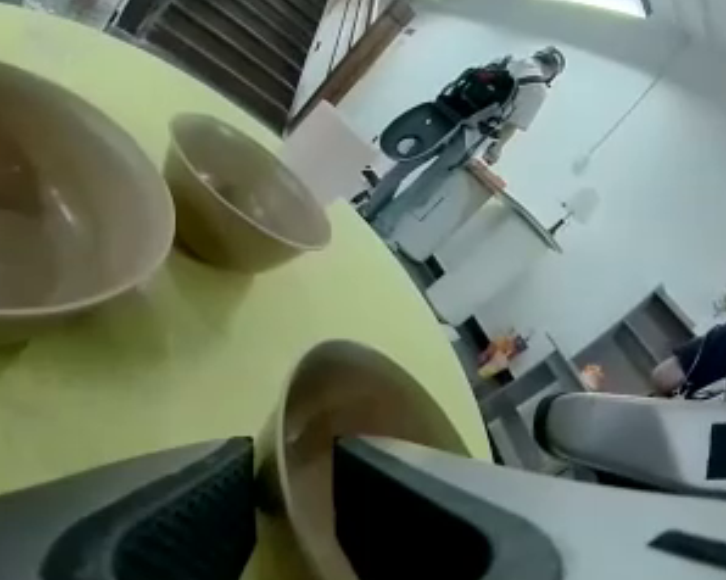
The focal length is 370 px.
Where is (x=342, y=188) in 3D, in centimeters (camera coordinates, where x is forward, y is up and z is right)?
(38.9, 10.9, -2.1)

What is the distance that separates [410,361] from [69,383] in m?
0.269

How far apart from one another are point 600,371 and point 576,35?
8.783ft

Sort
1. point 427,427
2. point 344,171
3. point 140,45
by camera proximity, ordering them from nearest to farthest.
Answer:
point 427,427, point 344,171, point 140,45

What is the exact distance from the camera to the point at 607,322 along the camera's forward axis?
1891mm

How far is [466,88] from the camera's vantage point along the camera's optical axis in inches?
75.41

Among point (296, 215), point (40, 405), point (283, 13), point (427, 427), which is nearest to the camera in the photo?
point (40, 405)

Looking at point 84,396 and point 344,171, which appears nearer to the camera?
point 84,396

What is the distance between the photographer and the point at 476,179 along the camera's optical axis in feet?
7.699

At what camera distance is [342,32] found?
2829mm

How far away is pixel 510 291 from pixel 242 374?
2406mm

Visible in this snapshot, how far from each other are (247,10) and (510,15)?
259.8cm

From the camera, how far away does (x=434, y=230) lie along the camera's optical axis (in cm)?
254.2

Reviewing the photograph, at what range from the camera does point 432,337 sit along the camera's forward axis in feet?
1.364

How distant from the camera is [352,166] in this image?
36.7 cm

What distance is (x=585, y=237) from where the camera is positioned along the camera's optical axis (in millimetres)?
2131

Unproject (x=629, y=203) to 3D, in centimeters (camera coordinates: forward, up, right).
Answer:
(198.9, 48.0, 160.2)

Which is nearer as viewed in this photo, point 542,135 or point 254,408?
point 254,408

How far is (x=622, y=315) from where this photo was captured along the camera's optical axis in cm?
183.9

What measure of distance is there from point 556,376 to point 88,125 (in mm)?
1924

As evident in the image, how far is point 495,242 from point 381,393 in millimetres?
2025

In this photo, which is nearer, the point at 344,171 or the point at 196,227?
the point at 196,227

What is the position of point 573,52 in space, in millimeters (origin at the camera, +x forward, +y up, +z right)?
(2523, 1854, 1778)
